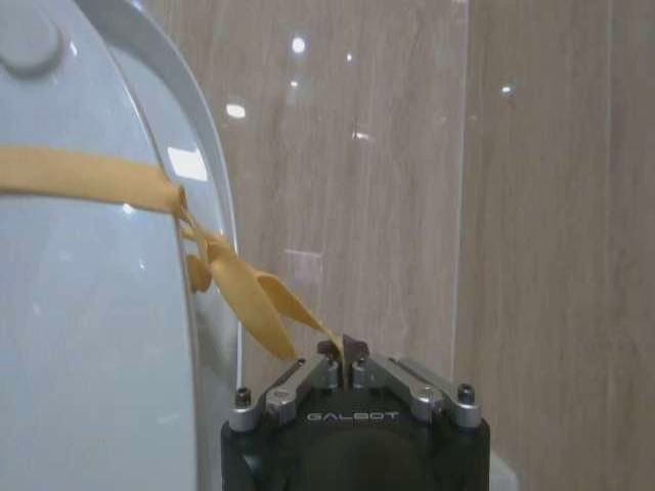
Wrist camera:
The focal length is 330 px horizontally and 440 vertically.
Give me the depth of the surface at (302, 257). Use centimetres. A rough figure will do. About 49cm
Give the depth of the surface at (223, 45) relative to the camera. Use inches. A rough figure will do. About 20in
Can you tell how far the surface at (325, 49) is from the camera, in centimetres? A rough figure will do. About 54cm
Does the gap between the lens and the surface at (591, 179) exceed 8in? Yep
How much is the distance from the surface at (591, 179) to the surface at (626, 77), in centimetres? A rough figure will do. About 8cm
